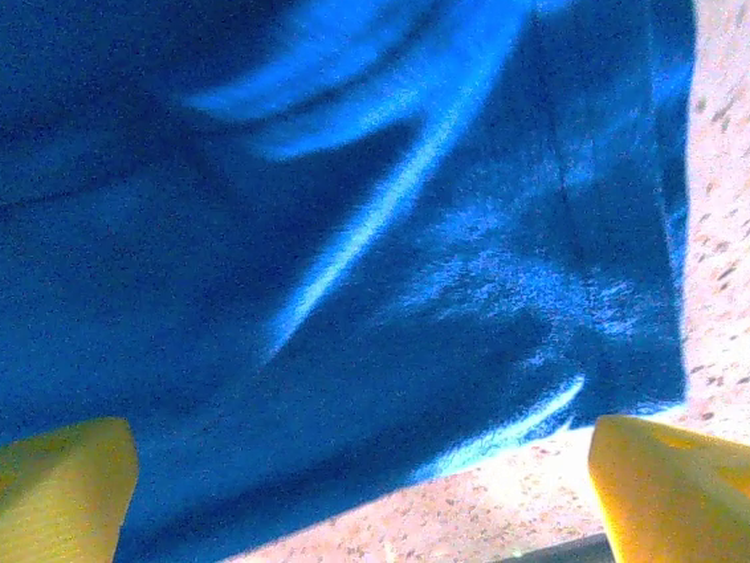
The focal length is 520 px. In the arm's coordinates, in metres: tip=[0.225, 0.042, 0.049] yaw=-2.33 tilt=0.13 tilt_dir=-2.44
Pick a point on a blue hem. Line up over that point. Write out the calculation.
Blue hem: pixel (563, 404)
Where the gripper would land: (341, 333)
Error right in the picture ≈ 0.063 m
Error up in the picture ≈ -0.033 m
Picture right, in the arm's axes = (cos(yaw), sin(yaw)) = (cos(-2.33), sin(-2.33)) = (-0.688, -0.725)
Picture up, in the arm's axes = (-sin(yaw), cos(yaw)) = (0.725, -0.688)
Move = error right × picture right + error up × picture up = 0.063 × (-0.688, -0.725) + (-0.033) × (0.725, -0.688) = (-0.067, -0.023) m
Target = tip + move = (0.225, 0.042) + (-0.067, -0.023) = (0.158, 0.019) m
Distance to move = √((-0.067)² + (-0.023)²) = 0.071 m
Lined up already (within 0.02 m)? 0.071 ≥ 0.02, so no
